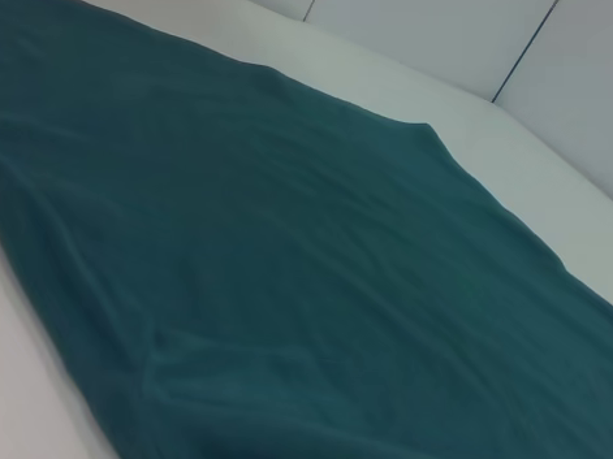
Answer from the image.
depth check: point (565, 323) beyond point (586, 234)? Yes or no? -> No
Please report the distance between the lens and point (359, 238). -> 52.1 cm
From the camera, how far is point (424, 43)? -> 116.3 cm
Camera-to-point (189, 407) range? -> 28.2 cm
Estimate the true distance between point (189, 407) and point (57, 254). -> 9.7 cm
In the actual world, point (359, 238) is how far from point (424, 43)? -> 71.3 cm
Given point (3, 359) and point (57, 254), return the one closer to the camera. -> Point (3, 359)
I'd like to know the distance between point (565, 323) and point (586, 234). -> 30.7 cm
